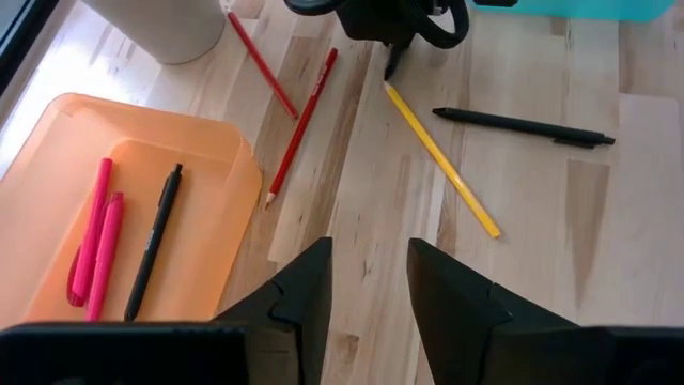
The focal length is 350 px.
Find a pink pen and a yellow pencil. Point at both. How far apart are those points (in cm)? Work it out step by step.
Pink pen: at (91, 236), depth ≈ 30.6 cm
Yellow pencil: at (478, 210), depth ≈ 27.7 cm
Difference in the image plane ≈ 33.4 cm
Depth difference = 30.6 - 27.7 = 2.9 cm
Straight-line distance = √(difference in the image plane² + depth difference²) = √(33.4² + 2.9²) = 33.5 cm
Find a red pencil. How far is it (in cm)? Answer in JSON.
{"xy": [295, 140], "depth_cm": 31.8}
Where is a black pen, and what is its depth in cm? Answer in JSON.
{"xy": [172, 183], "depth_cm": 31.6}
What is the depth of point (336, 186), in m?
0.302
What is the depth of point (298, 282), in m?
0.074
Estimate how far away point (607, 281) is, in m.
0.250
